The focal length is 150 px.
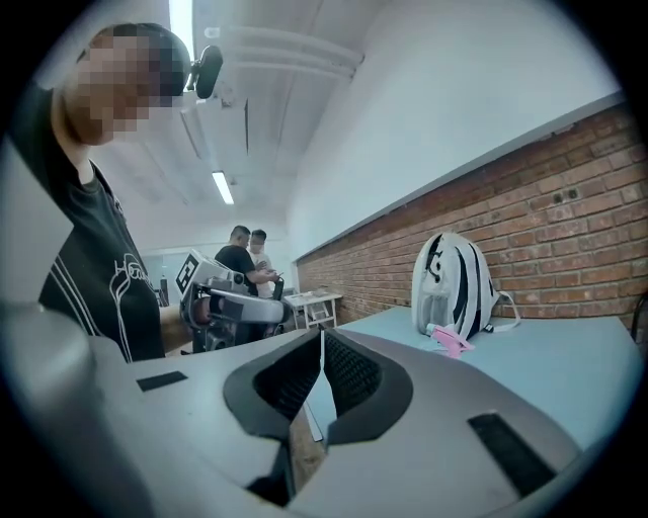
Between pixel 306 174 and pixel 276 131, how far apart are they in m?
0.81

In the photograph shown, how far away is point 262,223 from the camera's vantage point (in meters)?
4.01

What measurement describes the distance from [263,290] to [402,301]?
4.708 feet

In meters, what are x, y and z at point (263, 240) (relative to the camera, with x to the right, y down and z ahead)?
(-0.755, -0.190, 1.818)

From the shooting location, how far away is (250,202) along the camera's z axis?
381.3 cm

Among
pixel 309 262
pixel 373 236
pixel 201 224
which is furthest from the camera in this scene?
pixel 201 224

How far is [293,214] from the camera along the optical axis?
11.011ft

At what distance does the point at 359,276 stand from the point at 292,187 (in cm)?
280.3

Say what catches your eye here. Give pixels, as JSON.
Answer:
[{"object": "bottle", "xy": [447, 339]}]

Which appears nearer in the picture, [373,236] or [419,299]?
[419,299]

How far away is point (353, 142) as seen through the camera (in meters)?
1.11

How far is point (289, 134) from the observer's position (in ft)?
6.23

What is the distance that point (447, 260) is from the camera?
1.435 ft

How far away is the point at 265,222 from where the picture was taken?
405.3 centimetres

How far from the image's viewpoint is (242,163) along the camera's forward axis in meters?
2.32

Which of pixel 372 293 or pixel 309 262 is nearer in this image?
pixel 372 293

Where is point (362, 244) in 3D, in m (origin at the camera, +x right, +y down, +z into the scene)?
(0.357, -0.105, 1.394)

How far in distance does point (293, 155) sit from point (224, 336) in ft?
9.49
